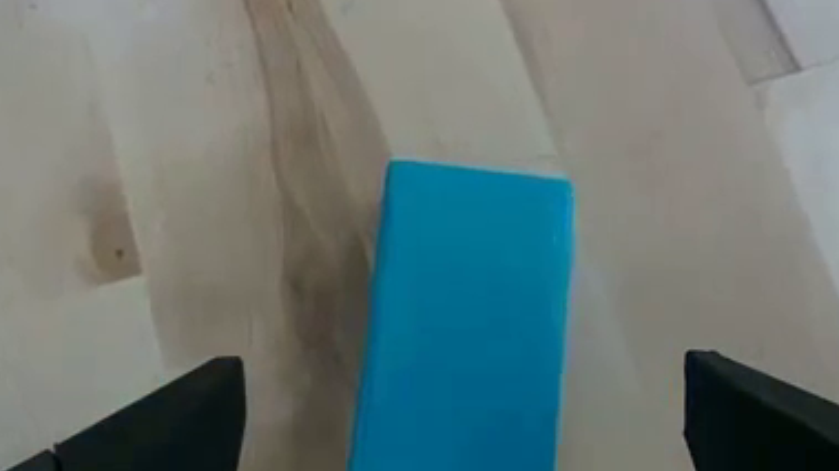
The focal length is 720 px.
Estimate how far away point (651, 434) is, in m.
0.147
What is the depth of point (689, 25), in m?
0.164
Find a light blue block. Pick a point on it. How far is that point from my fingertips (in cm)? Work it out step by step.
Where the fingertips would meet: pixel (483, 391), depth ~ 10.9 cm
Light blue block: pixel (465, 346), depth ~ 13.2 cm
Ahead = object depth - fingertip depth = 13.2 - 10.9 = 2.3 cm
Right of the fingertips ~ -0.1 cm
Down from the fingertips ~ -0.4 cm
Total distance = sqrt(ahead**2 + right**2 + down**2) = sqrt(2.3**2 + (-0.1)**2 + (-0.4)**2) = 2.3 cm
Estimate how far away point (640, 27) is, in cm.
16.4
